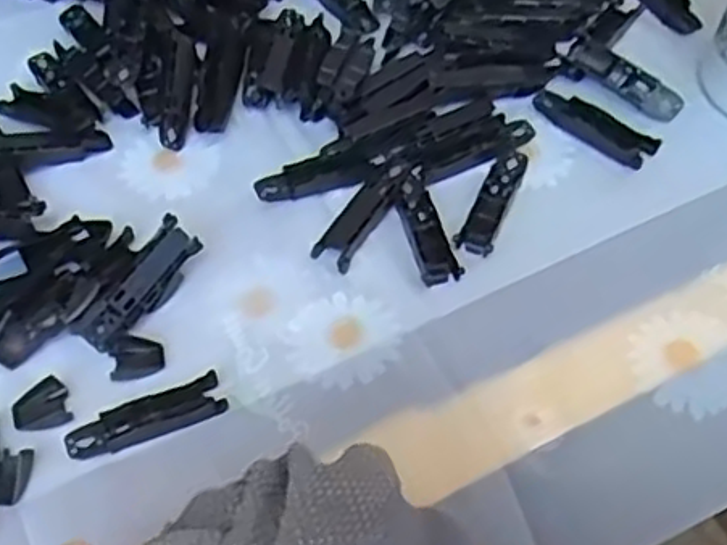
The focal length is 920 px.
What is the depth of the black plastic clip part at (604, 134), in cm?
45.0
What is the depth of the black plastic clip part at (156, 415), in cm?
37.4
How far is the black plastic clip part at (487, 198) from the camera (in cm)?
42.9
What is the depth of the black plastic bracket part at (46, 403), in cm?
37.7
